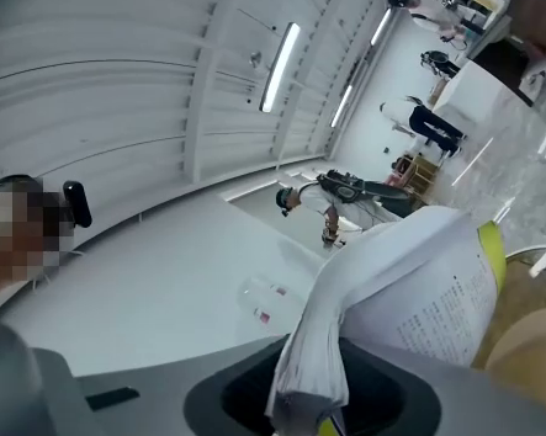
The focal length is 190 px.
depth from camera for the surface at 265,309
Answer in m. Return JSON. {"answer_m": 1.07}
Where along the depth axis is the surface at 276,278, counting from the camera (m)? Return JSON. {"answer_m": 1.63}
Give me the range from the camera to the surface at 298,232. Answer in m. Return JSON. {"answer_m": 2.70}
From this vantage point, how far off is the surface at 231,211 (m)? Return JSON. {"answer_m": 2.40}
Which object lies further away from the lens, the surface at 275,187 or the surface at 229,148? Return JSON. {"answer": "surface at 275,187"}
